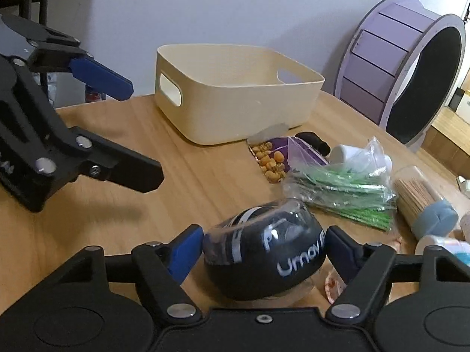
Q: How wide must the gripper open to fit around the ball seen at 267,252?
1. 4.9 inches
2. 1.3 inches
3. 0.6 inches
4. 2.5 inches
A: 4. 2.5 inches
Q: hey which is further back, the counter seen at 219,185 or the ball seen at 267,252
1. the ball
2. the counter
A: 2. the counter
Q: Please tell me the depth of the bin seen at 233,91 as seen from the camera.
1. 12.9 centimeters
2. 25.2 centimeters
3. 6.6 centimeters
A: 2. 25.2 centimeters
